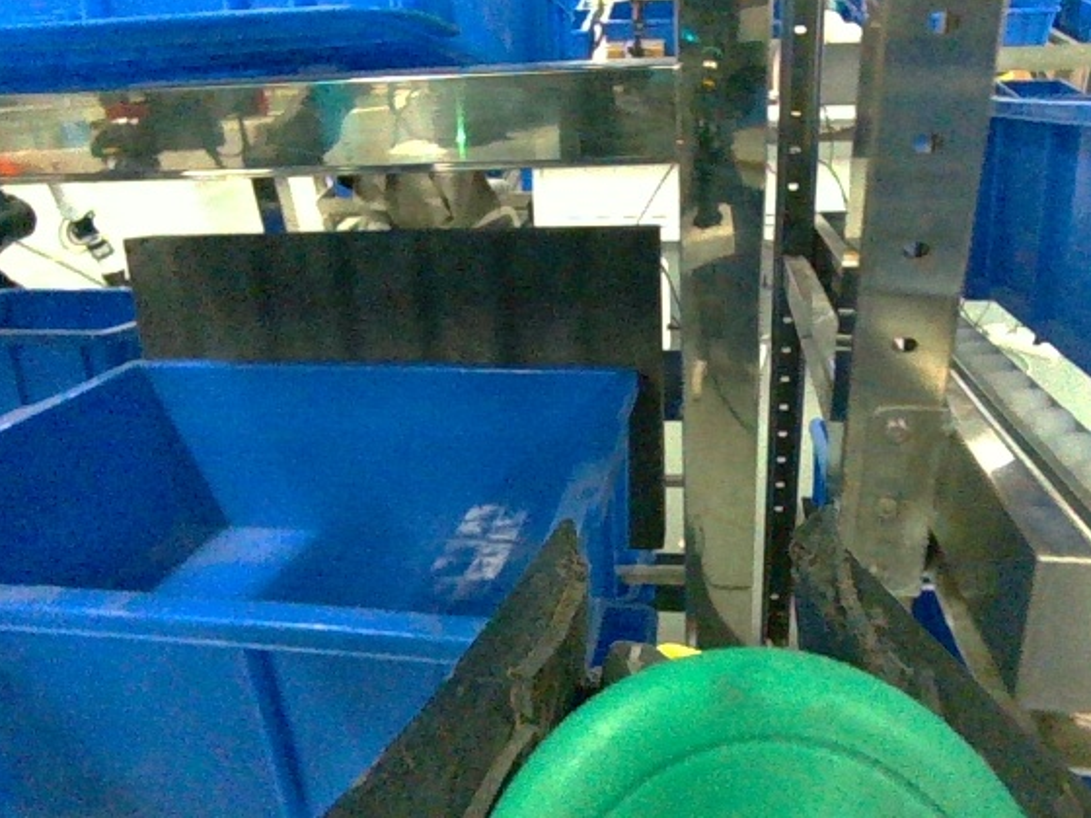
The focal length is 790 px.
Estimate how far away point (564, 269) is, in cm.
61.9
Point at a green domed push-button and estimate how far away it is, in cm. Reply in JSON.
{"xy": [764, 739], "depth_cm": 6.4}
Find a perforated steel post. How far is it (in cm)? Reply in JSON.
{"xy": [920, 234], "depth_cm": 34.8}
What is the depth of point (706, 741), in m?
0.064
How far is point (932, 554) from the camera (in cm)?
42.8
